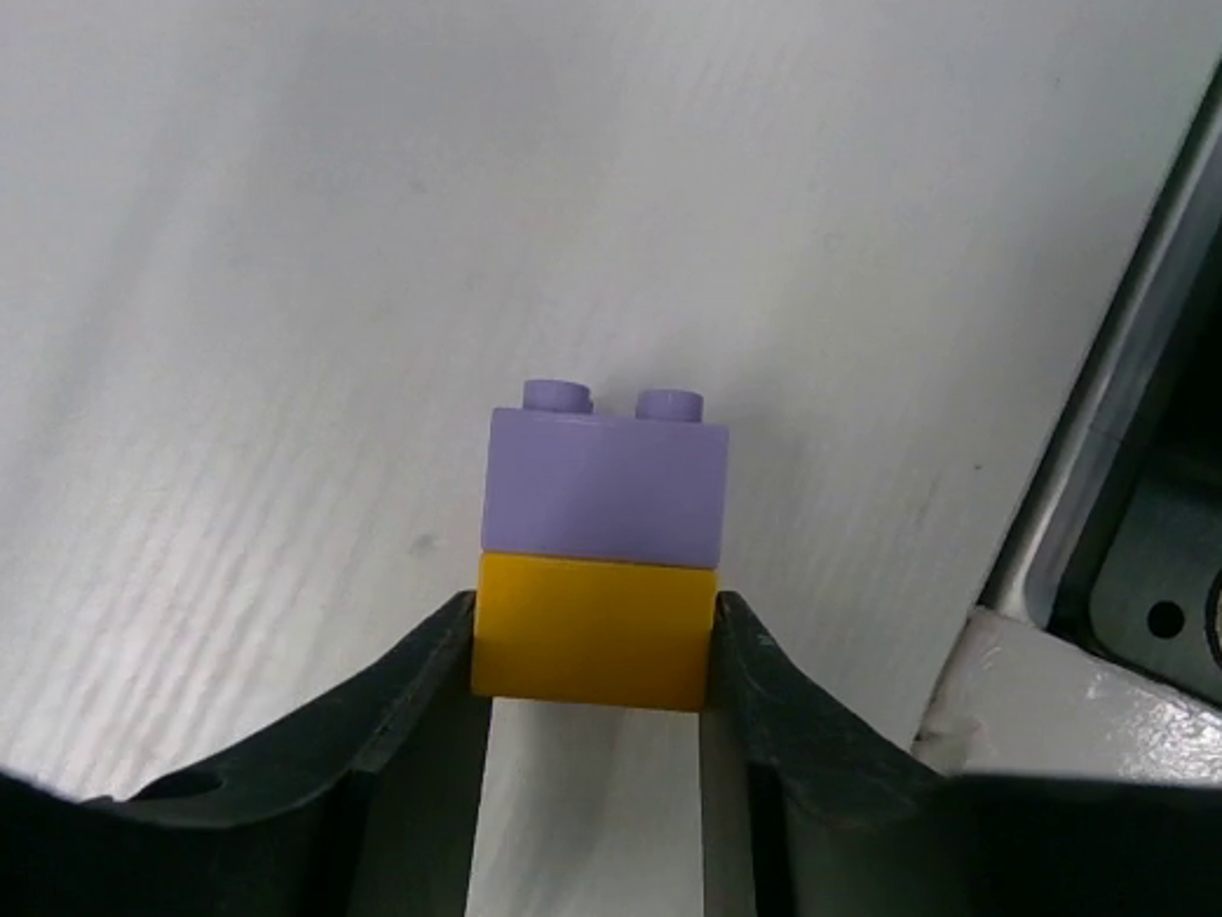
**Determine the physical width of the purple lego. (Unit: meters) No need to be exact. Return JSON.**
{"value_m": 0.02}

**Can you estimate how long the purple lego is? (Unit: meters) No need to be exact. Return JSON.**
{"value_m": 0.03}

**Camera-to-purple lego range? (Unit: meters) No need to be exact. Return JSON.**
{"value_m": 0.12}

